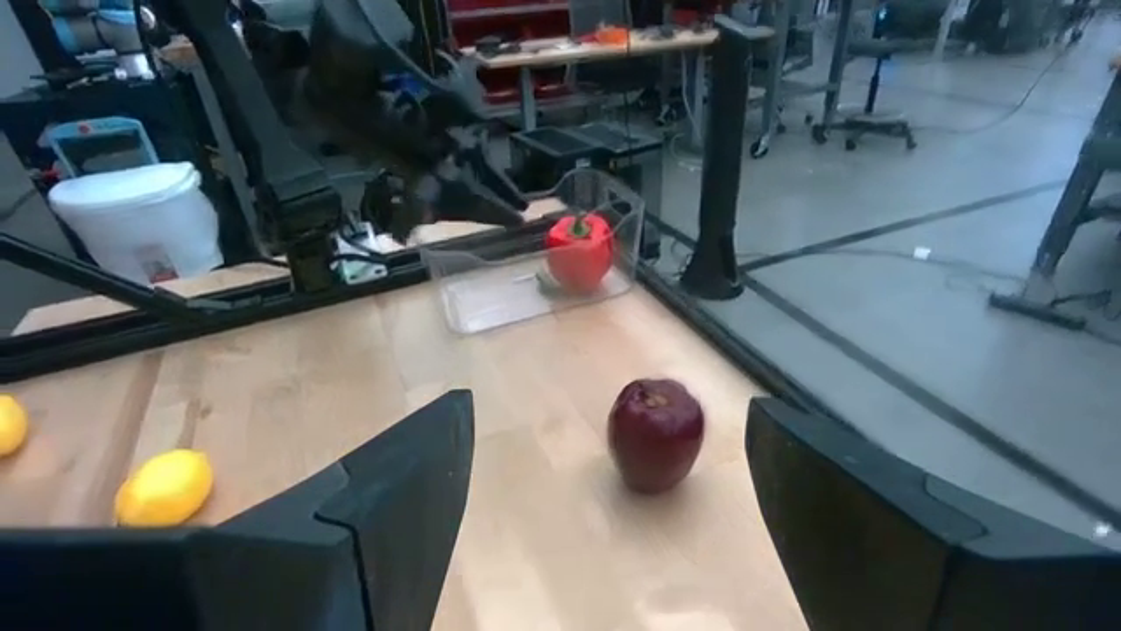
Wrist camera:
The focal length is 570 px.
Query: Suppose the robot is aiming for the yellow lemon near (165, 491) but is positioned above the dark red apple by mistake. To fix this, should it move right or left?
Result: Left.
Query: If you counted objects on each side of the photo's vertical midline, which side's count, right or left, would include the yellow lemon?
Result: Left.
